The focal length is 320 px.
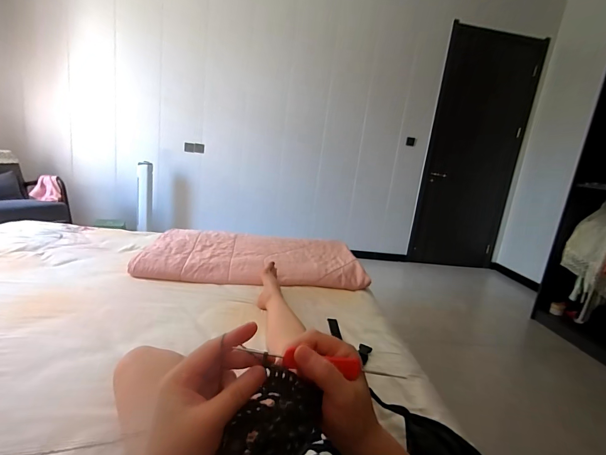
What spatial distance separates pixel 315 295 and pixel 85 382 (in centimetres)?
72.3

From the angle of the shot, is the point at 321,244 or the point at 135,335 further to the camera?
the point at 321,244

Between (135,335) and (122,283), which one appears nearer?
(135,335)

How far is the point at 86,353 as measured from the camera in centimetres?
77.1

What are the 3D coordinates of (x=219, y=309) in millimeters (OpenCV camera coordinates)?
(-270, 265, 1018)

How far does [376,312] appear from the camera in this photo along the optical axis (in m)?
1.08

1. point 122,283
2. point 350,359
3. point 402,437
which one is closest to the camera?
point 350,359

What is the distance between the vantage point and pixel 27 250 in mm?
1252

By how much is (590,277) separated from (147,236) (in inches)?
110.57

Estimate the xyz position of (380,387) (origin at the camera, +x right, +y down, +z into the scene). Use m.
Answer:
(0.190, 0.393, 0.776)

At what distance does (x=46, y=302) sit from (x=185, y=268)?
0.42 meters

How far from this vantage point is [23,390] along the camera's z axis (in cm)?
65.8

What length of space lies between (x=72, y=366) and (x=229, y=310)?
16.36 inches

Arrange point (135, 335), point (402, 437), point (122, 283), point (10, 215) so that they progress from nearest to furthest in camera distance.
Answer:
point (402, 437) → point (135, 335) → point (122, 283) → point (10, 215)

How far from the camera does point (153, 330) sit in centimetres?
89.0

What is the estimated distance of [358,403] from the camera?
0.825 ft

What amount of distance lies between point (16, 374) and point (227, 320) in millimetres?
485

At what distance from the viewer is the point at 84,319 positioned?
885 millimetres

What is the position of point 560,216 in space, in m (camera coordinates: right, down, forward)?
(1.833, -0.076, 2.249)

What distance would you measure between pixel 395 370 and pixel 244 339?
72.5 cm

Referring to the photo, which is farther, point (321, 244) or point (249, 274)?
point (321, 244)

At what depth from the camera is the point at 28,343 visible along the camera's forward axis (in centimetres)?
76.8

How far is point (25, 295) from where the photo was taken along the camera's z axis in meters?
0.94
